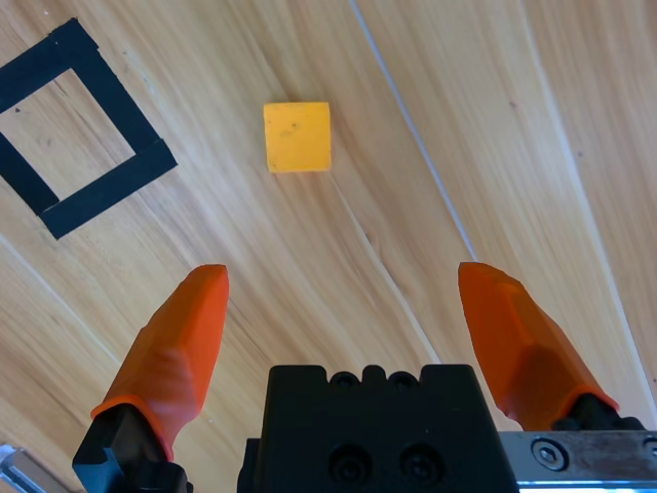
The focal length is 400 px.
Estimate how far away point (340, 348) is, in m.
0.333
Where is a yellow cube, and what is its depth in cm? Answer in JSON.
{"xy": [298, 136], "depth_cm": 24.0}
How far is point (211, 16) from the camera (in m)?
0.250
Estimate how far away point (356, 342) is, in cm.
33.3
